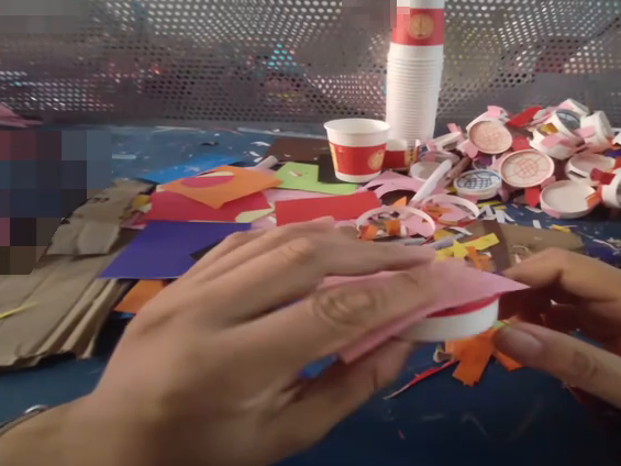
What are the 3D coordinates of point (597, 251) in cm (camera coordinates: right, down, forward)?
(23.3, 2.0, 24.6)

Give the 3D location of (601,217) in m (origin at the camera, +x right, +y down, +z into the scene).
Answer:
(0.299, -0.021, 0.310)

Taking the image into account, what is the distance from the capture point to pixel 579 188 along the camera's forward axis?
311 mm

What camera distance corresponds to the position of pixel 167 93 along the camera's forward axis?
0.642 m

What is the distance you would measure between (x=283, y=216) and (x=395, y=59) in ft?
0.970

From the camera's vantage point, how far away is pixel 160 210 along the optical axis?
386 mm

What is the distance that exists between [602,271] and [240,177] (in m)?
0.376

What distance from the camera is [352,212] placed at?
357 mm

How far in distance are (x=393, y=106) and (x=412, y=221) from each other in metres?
0.249

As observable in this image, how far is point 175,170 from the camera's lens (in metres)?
0.482

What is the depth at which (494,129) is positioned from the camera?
0.351 m

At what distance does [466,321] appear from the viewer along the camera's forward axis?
124mm

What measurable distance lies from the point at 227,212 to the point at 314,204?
84 mm

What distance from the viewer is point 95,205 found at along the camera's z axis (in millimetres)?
386

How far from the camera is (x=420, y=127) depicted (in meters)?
0.471

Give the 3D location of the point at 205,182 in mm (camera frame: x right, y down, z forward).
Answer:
(-109, -75, 429)
